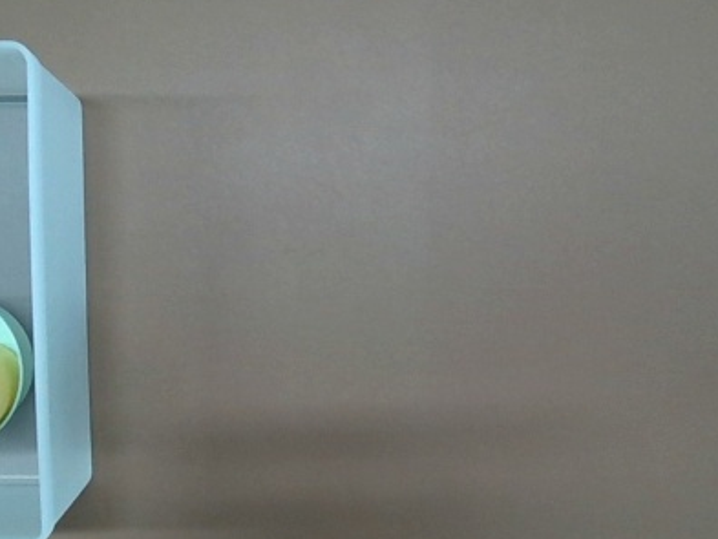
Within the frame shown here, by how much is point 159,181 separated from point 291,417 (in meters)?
0.207

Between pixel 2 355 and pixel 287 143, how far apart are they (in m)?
0.259

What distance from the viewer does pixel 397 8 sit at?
0.540 metres

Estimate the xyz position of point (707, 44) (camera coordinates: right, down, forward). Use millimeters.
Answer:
(264, -170, 543)

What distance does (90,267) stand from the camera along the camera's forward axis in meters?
0.542

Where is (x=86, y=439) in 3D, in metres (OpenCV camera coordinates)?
(-0.209, 0.130, 0.534)

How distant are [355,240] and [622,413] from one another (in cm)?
24.8

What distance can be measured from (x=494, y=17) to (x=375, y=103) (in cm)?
11.0

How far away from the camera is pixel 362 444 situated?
546 millimetres

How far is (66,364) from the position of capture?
49.3 centimetres

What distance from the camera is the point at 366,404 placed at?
545mm

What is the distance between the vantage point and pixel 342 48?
1.772 feet

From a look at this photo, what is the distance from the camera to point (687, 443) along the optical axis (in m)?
0.549

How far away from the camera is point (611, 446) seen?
0.549 metres

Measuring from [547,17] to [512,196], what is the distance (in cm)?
13.6

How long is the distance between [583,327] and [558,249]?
2.52 inches

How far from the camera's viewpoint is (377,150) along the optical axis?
0.542m

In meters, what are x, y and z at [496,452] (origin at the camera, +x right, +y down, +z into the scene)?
(0.107, 0.143, 0.547)
